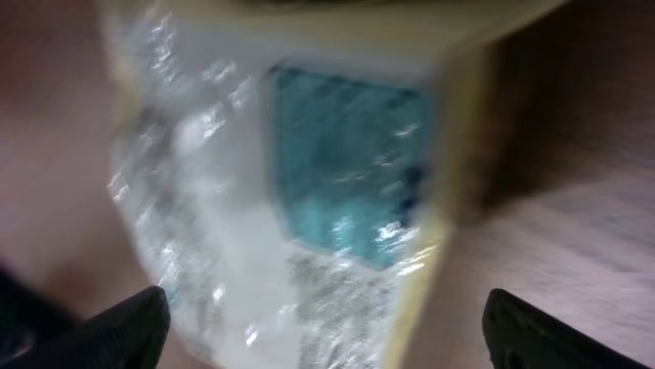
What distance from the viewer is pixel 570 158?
0.294ft

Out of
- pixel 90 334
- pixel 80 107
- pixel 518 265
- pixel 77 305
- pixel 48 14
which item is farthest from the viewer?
pixel 77 305

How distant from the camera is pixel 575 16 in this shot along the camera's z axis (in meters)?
0.08

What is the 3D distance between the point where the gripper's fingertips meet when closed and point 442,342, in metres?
0.08

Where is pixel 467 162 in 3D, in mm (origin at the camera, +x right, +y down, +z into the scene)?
(44, -6, 102)

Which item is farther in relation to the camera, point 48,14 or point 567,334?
point 48,14

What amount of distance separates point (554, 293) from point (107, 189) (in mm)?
235

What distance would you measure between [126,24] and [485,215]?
0.520 feet

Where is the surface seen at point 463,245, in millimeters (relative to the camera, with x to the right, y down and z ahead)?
(48, 22, 116)

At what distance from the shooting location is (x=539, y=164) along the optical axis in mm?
94

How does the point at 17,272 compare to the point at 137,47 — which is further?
the point at 17,272

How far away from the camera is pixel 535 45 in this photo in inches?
3.24

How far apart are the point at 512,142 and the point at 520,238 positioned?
0.03m

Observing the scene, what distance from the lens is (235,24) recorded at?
113 millimetres

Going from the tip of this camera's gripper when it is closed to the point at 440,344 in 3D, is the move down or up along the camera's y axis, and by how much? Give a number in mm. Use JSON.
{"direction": "down", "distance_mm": 34}

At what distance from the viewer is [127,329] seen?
0.08 m

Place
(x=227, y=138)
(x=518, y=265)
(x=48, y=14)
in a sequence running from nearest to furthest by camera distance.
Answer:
1. (x=518, y=265)
2. (x=227, y=138)
3. (x=48, y=14)

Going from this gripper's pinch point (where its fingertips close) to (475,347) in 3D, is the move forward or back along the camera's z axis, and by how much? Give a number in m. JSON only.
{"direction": "forward", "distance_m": 0.039}

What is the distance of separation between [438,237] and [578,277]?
0.04m

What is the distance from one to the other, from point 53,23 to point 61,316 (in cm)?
34.7

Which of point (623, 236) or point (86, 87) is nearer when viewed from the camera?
point (623, 236)

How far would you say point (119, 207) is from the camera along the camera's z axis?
211mm

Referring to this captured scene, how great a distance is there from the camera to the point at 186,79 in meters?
0.13

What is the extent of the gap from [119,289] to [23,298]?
0.20m

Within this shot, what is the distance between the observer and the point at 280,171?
13.0cm

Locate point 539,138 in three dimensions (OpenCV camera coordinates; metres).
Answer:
(0.059, -0.012, 0.091)

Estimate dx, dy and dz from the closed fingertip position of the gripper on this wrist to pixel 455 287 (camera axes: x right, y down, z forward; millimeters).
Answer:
(50, 4, 30)
